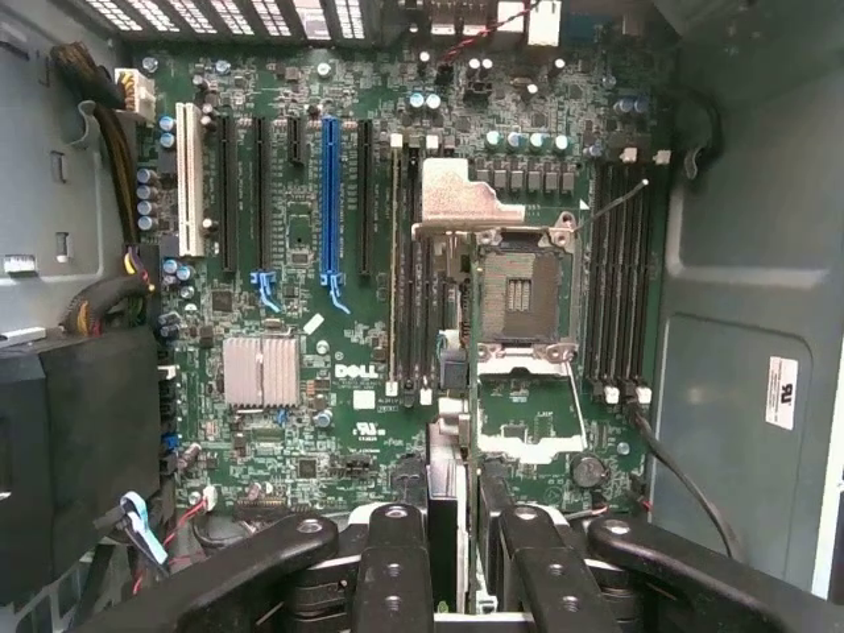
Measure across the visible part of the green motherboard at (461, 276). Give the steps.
Real span ≈ 30.1 cm
Edge pixels: (165, 281), (659, 273)
Span in pixels = sqrt((659 - 165)^2 + (281 - 273)^2) = 494 px
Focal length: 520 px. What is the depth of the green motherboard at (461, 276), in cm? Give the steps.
Distance from the camera = focal length * real span / span in pixels = 520 * 30.1 / 494 = 31.7 cm
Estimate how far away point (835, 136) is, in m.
0.205
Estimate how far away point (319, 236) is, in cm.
31.4
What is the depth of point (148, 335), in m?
0.286
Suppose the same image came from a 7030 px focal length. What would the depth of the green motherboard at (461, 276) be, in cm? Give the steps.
Distance from the camera = focal length * real span / span in pixels = 7030 * 30.1 / 494 = 428.3 cm
